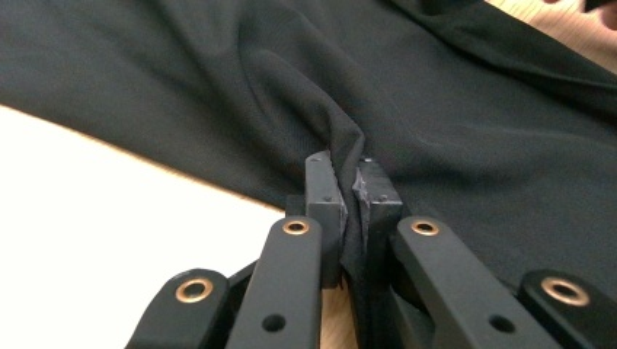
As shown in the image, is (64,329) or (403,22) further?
(403,22)

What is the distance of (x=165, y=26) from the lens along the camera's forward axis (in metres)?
0.15

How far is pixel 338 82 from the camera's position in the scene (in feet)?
0.43

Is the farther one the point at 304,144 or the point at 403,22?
the point at 403,22

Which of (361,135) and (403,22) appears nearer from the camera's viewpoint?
(361,135)

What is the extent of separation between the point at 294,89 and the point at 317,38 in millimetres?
38

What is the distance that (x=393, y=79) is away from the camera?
15.9cm

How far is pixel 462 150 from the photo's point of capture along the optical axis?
0.12 meters

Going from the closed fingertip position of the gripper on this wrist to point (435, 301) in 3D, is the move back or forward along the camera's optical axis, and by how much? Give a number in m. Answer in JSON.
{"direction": "back", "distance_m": 0.057}

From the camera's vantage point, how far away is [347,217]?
0.09m

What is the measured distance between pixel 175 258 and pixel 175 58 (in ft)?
0.29

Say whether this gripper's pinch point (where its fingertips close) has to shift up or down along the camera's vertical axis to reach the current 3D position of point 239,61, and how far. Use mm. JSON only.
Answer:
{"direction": "up", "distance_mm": 48}

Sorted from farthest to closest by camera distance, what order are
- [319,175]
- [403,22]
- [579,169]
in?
[403,22] → [579,169] → [319,175]

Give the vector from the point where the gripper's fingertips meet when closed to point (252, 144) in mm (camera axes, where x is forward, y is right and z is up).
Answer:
(8, -31, 13)

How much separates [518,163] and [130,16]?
18.9 cm

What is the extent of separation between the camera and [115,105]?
0.410 ft

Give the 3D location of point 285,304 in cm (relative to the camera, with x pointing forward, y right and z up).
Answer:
(5.2, -0.4, -2.1)

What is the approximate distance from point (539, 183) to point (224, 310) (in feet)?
0.42

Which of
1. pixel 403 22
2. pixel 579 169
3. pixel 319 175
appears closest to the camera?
pixel 319 175

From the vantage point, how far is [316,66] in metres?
0.14

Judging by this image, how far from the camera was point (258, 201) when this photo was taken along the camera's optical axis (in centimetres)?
11.3

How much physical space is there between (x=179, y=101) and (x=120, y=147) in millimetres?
30

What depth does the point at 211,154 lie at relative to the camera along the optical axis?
11.9 centimetres

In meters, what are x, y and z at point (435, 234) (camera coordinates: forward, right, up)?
(0.069, 0.028, -0.013)

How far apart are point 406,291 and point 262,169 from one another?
6.8 cm

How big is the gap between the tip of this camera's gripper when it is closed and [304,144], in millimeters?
18

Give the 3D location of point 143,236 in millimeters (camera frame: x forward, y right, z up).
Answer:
(115, -60, -22)
